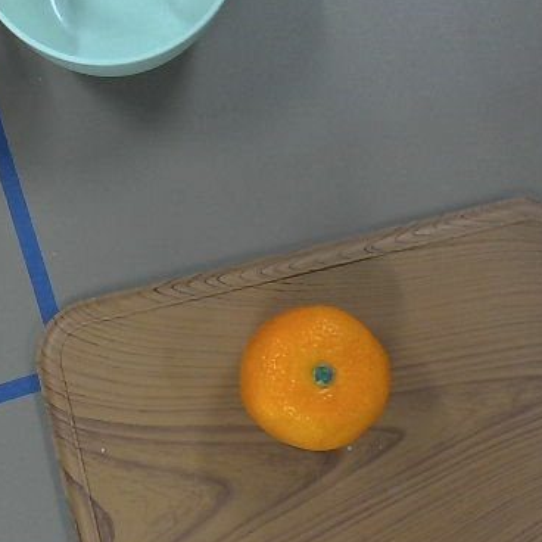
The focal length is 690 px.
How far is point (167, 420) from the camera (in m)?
0.366
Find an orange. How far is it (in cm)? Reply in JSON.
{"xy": [312, 371], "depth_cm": 31.4}
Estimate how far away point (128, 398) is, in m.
0.367
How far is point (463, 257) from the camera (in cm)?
37.0
